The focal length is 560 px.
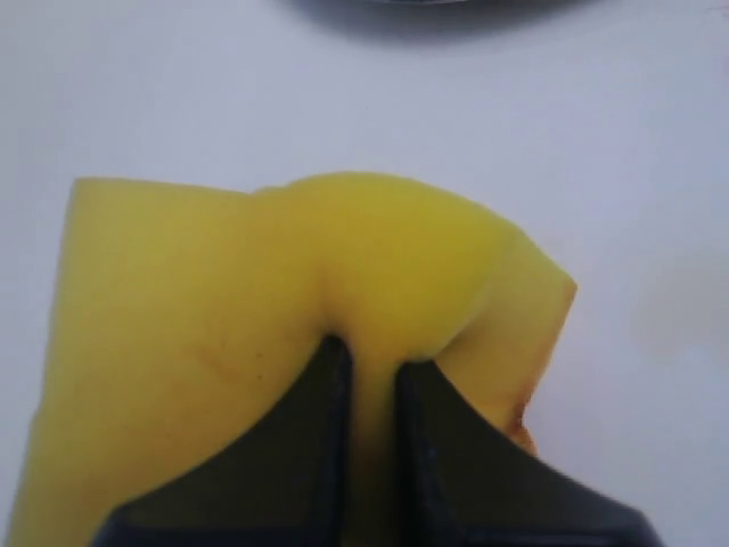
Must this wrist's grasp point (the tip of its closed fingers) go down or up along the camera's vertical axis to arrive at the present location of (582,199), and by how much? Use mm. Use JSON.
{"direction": "up", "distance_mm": 49}

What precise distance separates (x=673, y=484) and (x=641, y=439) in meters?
0.01

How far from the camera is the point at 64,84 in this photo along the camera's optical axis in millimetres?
305

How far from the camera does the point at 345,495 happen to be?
0.10m

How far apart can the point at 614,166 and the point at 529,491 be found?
13.4cm

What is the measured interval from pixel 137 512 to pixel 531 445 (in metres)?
0.13

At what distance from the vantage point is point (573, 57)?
187mm

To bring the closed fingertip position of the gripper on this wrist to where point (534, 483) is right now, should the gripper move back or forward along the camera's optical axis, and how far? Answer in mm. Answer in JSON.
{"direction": "back", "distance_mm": 56}

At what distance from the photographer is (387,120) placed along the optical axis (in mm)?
211

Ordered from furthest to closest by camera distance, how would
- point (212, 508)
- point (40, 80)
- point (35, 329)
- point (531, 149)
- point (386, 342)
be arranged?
point (40, 80) → point (35, 329) → point (531, 149) → point (386, 342) → point (212, 508)

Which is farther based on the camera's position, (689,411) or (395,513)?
(689,411)

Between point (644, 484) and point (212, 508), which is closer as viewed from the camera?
point (212, 508)

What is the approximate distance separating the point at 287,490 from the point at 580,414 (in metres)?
0.12

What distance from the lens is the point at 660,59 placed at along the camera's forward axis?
0.573 ft

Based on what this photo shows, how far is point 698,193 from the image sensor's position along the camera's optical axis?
6.26 inches

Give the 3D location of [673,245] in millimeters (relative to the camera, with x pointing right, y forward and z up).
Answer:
(86, 158, 1)

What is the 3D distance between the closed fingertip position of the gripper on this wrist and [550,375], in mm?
66

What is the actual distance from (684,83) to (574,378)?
0.09m

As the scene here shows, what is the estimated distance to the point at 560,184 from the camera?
176mm

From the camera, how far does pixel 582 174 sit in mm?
174

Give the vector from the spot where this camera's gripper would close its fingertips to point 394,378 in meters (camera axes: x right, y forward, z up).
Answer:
(0.004, -0.020, 0.011)

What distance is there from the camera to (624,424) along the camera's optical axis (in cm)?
15.0

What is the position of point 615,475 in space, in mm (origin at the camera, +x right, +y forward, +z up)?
(66, 148, -59)

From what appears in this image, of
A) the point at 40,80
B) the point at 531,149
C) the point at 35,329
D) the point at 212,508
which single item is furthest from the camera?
the point at 40,80

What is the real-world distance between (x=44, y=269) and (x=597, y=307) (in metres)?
0.24

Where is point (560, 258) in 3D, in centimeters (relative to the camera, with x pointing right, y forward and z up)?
(5.9, 16.9, -0.2)
